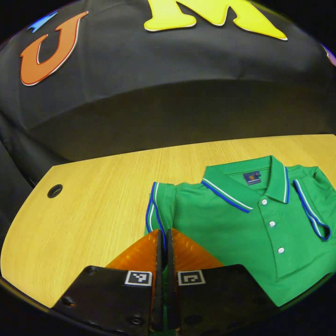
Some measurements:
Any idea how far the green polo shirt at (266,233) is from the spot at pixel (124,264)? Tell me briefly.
Around 0.167 meters.

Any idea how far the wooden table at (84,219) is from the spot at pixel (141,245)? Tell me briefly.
Around 0.178 meters.

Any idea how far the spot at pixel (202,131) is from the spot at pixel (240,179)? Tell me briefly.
Around 0.160 meters.

